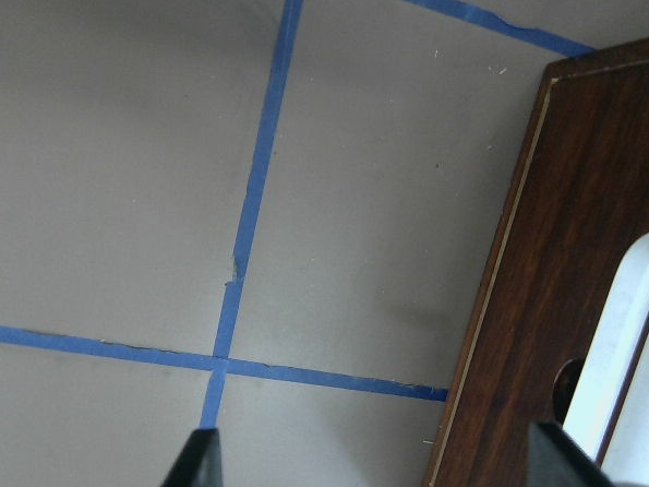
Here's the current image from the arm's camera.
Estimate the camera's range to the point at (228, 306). I'd say 0.313 m.
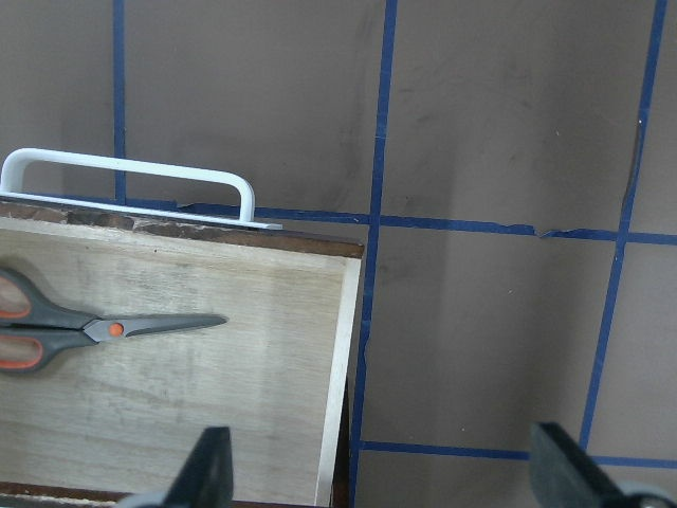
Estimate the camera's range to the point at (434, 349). I'd say 0.492 m.
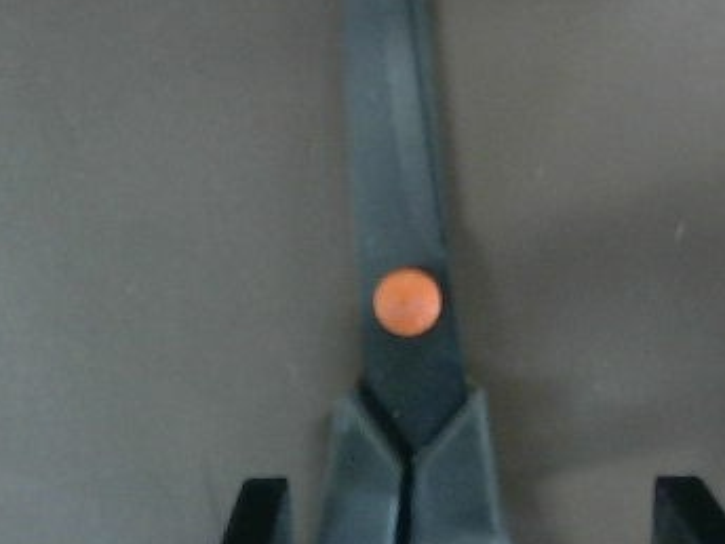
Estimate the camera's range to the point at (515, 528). I'd say 0.163 m.
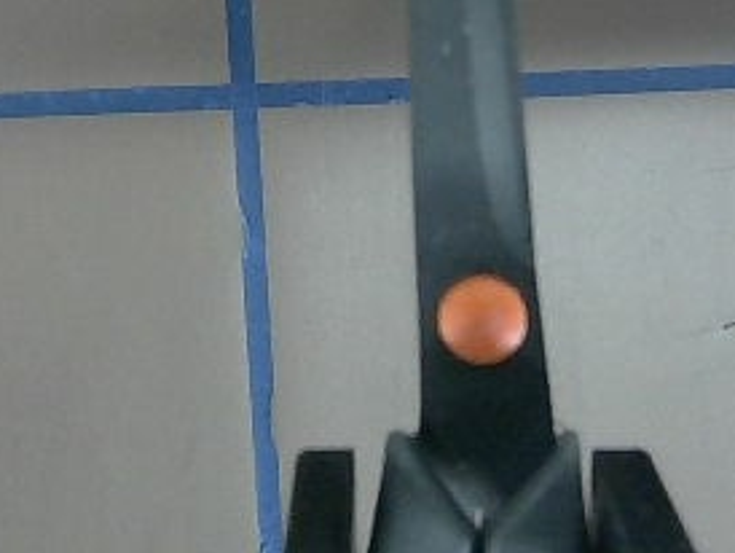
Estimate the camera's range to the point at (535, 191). I'd say 0.491 m.
